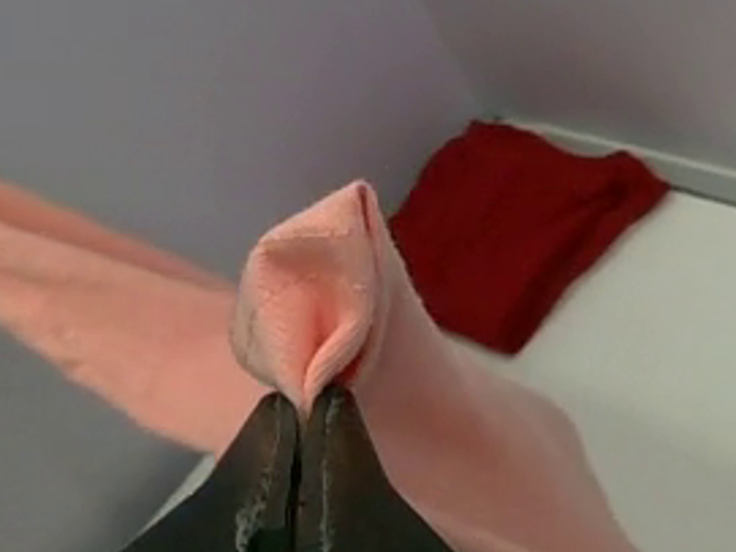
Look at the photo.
- How much farther into the scene does the point at [120, 55] lie than the point at [205, 512]? (in mm) Roughly is fine. Say it as you would aloud.
- seven hundred ninety-eight millimetres
- How much farther into the scene does the point at [297, 66] lie than the point at [335, 528]? (in mm) Roughly is fine. Say it as you would aloud.
- nine hundred ten millimetres
- How much farther into the scene does the point at [286, 208] lie than the point at [256, 542]? (in mm) Roughly is fine. Say it as you would aloud.
- nine hundred fifty-five millimetres
- Estimate the camera's range to the point at [530, 61]. (in mm) Roughly is fine. Say it as you would aloud.
- one thousand twenty-one millimetres
- How far are the point at [205, 512] and the point at [256, 542] from each other? (in mm) Roughly is fine. Say it as you would aloud.
- nine millimetres
- How far apart, point to point, are the point at [120, 55] and the point at [530, 61]? (in mm) Roughly is fine. Say it as you would aloud.
- three hundred eighty-four millimetres
- Judging from the image, how far is the point at [335, 528] from the point at [297, 66]? (in mm) Roughly is fine. Say it as you would aloud.
- nine hundred thirty-seven millimetres
